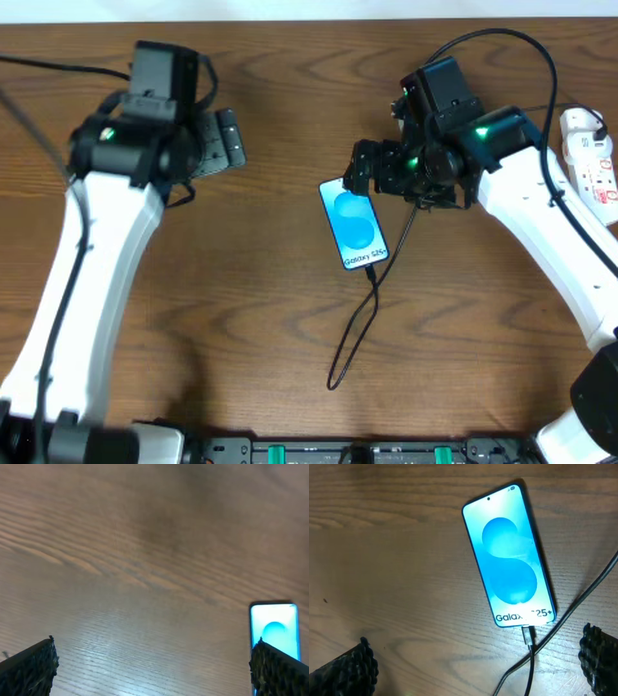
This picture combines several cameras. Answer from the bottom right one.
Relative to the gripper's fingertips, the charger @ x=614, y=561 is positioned fourteen centimetres to the right, one centimetre up and eleven centimetres forward.
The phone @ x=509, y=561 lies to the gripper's right.
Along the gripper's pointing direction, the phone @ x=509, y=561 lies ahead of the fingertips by fifteen centimetres.
